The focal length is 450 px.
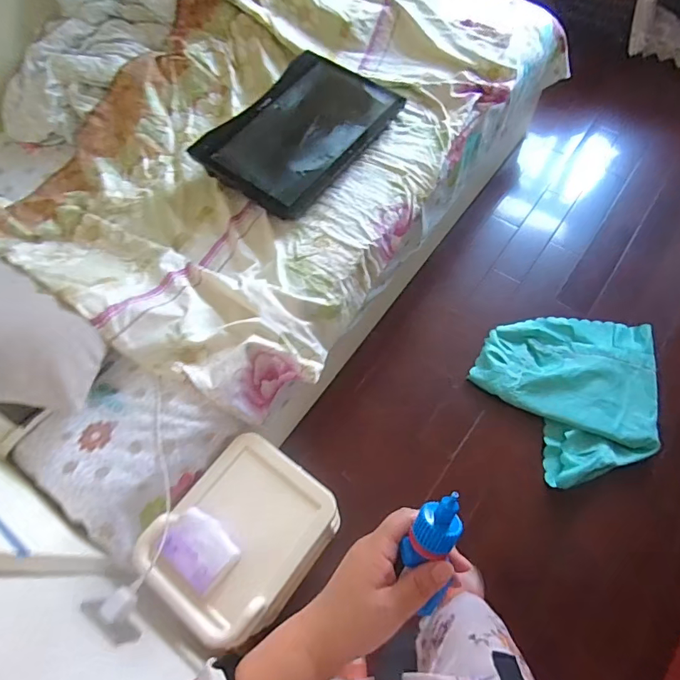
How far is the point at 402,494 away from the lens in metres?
1.287

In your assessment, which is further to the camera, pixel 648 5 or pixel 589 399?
pixel 648 5

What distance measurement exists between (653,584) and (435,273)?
3.578 ft

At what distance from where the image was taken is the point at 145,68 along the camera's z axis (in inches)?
53.32

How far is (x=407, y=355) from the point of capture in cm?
148.0

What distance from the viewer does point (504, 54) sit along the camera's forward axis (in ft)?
4.677

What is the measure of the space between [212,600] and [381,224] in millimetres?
915

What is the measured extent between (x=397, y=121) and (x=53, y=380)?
1124 mm

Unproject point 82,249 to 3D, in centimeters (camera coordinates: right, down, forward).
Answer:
(-68.3, -24.0, 118.5)

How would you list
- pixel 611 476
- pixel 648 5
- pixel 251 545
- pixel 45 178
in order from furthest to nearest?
pixel 648 5 > pixel 45 178 > pixel 611 476 > pixel 251 545

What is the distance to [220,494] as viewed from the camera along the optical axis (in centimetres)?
93.4

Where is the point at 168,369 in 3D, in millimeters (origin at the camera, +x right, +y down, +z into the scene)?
(-373, 63, 975)

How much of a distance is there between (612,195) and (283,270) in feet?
5.171

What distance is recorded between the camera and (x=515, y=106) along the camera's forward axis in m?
1.537

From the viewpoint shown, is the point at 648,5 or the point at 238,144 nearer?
the point at 238,144

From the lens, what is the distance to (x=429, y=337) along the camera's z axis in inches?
59.09

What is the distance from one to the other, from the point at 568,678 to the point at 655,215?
1.633 meters

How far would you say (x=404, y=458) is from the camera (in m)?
1.343

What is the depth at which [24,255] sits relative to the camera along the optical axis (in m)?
1.062

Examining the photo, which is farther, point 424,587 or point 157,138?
point 157,138

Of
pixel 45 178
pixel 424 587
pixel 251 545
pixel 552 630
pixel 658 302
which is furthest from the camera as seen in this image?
pixel 658 302

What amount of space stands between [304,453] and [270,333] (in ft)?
1.557

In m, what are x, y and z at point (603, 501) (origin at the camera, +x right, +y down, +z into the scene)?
(0.715, 0.437, 1.211)
